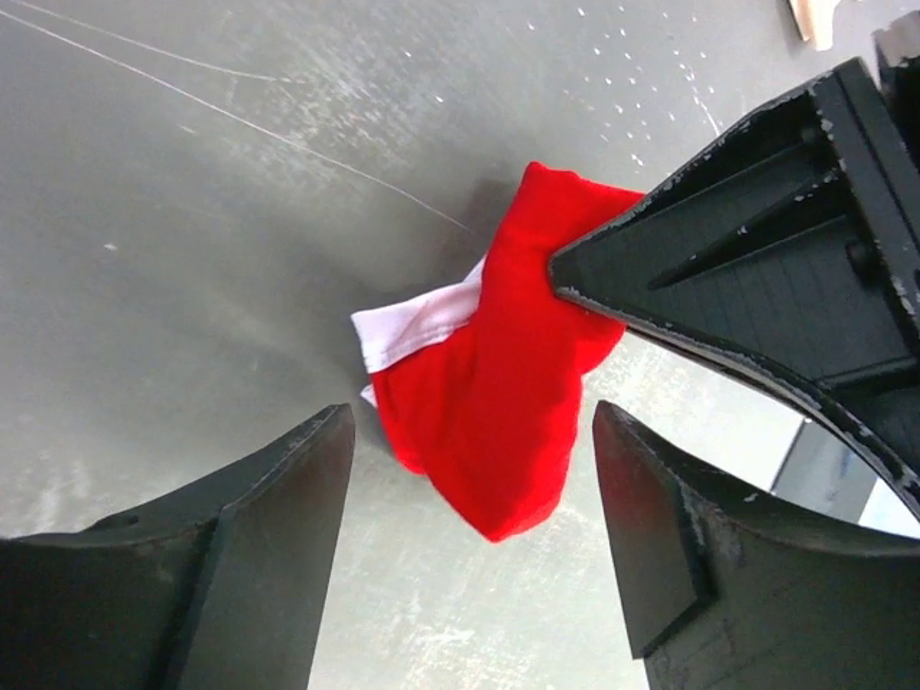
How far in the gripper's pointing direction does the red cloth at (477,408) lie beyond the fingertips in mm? 13 mm
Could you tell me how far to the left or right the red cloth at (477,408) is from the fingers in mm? 2 mm to the right
